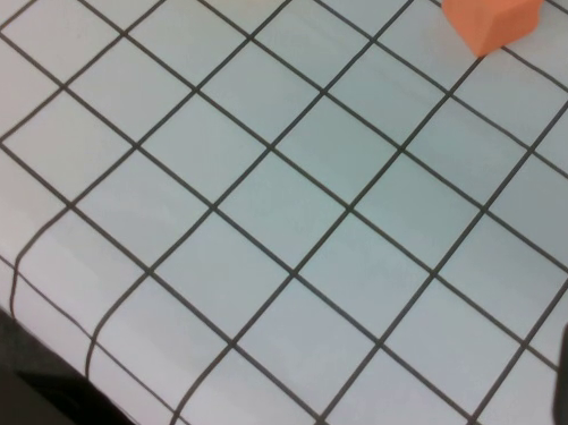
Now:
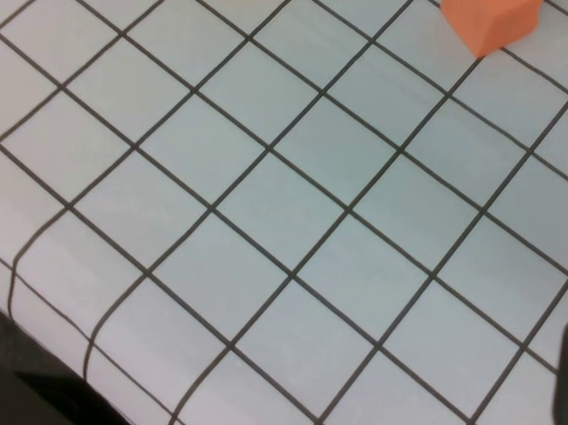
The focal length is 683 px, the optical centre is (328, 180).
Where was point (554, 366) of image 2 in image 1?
[555, 364]
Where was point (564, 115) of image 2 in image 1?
[564, 113]
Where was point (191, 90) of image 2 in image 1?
[192, 89]
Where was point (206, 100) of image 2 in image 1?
[208, 99]
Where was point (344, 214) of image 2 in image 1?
[345, 213]
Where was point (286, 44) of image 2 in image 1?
[287, 44]
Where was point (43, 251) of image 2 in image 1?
[46, 249]
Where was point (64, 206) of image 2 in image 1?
[65, 205]
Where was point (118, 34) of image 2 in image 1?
[120, 34]
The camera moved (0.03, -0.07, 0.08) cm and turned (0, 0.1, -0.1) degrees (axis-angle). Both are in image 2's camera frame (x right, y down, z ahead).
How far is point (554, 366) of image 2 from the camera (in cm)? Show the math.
In image 1: (555, 364)
Lens distortion: small
Corrected for the turn = (555, 364) rotated by (0, -0.1, 0.1) degrees = (553, 364)
Disparity in y = 364 - 366 = -2 px, too small to triangulate
Depth ≈ 29.2 cm
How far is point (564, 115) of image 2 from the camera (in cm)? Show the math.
In image 1: (564, 113)
Lens distortion: small
Corrected for the turn = (564, 113) rotated by (0, -0.1, 0.1) degrees = (563, 113)
Disparity in y = 113 - 115 = -2 px, too small to triangulate
Depth ≈ 33.9 cm
